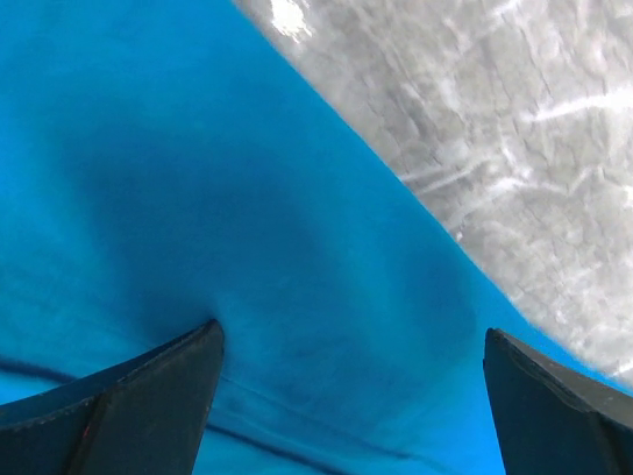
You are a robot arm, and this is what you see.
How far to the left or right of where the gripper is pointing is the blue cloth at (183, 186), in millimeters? 47 millimeters to the left.
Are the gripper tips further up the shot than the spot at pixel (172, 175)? No.
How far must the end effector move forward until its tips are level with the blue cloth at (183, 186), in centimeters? 2.1 centimeters.
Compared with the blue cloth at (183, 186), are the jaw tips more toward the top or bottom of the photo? Bottom.
